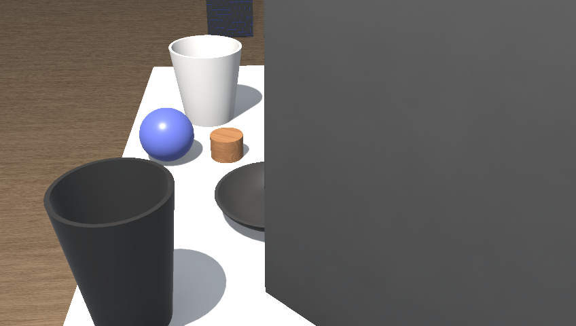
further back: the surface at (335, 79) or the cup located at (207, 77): the cup located at (207, 77)
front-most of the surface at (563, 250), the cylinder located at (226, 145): the surface at (563, 250)
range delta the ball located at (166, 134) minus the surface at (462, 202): 27cm
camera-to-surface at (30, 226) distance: 155cm
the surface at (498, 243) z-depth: 24cm
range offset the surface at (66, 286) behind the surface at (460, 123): 111cm
